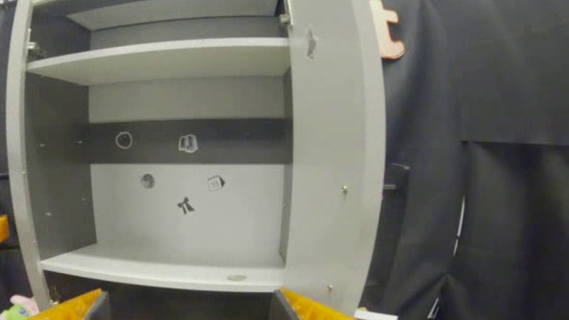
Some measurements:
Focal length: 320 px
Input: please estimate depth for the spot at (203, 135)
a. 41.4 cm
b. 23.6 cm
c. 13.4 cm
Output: a
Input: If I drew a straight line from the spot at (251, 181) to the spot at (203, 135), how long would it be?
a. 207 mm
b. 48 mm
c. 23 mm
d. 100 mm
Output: d
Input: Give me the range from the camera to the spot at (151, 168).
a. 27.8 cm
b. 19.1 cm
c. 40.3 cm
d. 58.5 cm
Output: c
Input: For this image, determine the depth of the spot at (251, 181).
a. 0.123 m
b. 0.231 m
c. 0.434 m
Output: c
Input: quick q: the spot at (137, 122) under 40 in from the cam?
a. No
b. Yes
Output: b
